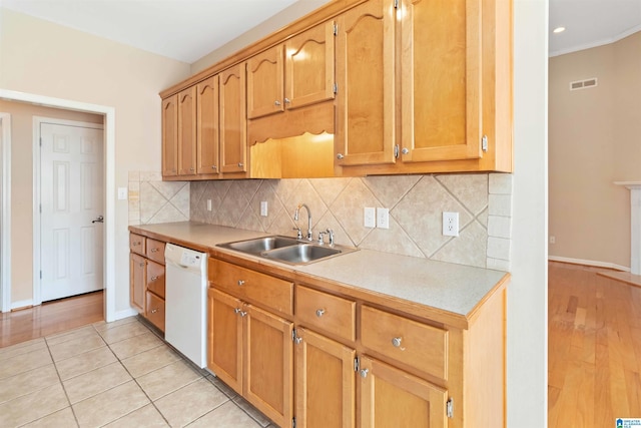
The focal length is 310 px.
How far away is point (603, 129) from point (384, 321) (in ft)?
18.4

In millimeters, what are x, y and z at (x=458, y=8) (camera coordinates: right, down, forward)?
(554, -826, 1251)

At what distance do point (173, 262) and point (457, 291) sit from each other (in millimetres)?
1936

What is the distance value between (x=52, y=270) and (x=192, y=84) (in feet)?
9.11

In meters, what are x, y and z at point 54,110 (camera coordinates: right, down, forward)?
(-3.00, -1.16, 3.50)

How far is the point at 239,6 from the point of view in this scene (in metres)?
2.45

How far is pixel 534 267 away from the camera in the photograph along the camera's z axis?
1.38 metres

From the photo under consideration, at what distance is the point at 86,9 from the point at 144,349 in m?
2.75

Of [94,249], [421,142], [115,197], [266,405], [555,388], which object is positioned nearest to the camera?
[421,142]

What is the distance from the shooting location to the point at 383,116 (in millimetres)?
1479

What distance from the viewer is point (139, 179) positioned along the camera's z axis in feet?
10.5

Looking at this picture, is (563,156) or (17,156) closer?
(17,156)

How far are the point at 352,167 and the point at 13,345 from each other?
3146 millimetres

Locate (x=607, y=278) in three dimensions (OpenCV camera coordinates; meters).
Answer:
(3.88, 0.87, 4.21)

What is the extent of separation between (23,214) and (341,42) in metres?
3.87

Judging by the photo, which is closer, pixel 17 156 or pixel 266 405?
pixel 266 405

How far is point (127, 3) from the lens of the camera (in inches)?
94.1

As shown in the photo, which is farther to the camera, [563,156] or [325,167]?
[563,156]

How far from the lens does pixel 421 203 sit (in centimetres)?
169

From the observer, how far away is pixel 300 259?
2158 mm

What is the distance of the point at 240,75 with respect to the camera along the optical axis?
2.27m

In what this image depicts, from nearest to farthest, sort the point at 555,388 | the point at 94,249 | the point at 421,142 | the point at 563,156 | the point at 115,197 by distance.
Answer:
the point at 421,142 → the point at 555,388 → the point at 115,197 → the point at 94,249 → the point at 563,156

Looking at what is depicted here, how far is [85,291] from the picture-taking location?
152 inches
